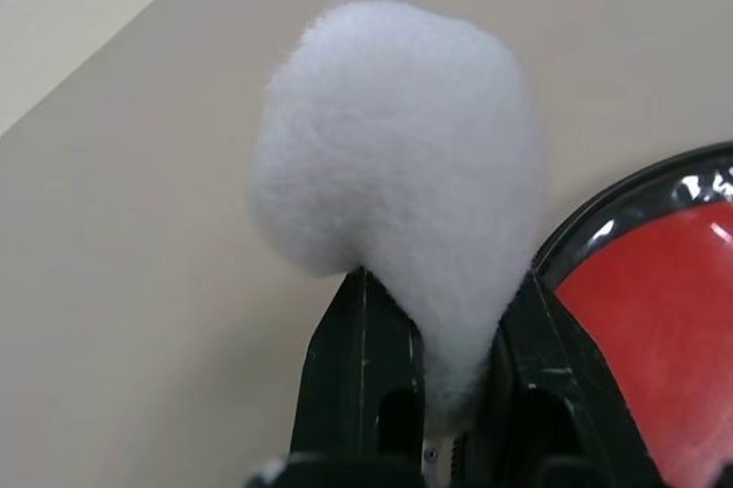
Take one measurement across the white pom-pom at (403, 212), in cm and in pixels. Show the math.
Real size ≈ 4.0 cm
Edge pixels: (257, 157), (530, 260)
Size in pixels = √((530 - 257)² + (260 - 157)²) = 292 px
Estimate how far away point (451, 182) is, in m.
0.065
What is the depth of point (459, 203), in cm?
6.5
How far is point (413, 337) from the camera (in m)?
0.064
